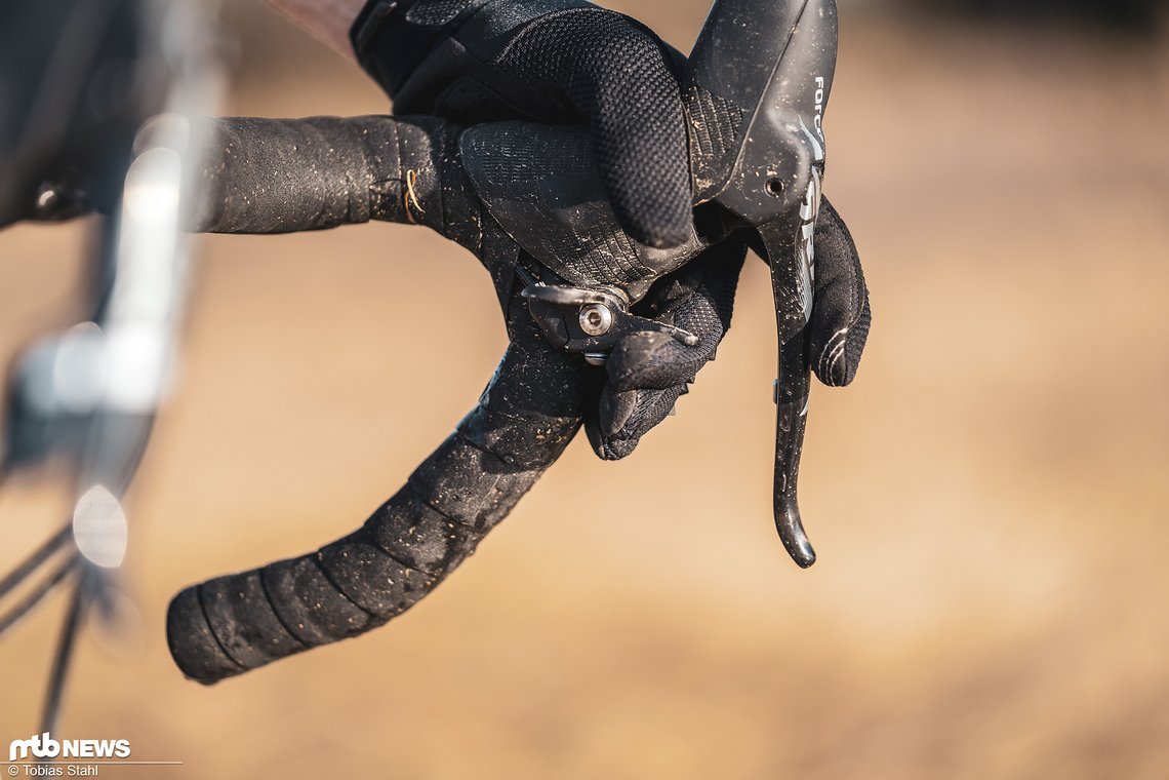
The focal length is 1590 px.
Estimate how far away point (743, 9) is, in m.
0.417
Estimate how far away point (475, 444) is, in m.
0.455
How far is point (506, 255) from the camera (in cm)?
46.0
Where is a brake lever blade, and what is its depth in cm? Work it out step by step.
Pixel: (791, 358)
Opposite edges: (791, 554), (815, 168)
Apparent span = √((815 - 791)² + (554 - 168)²) = 387 px
Physical span ≈ 10.8 cm
Distance = focal length · physical span / apparent span = 1590 · 10.8 / 387 = 44.4 cm
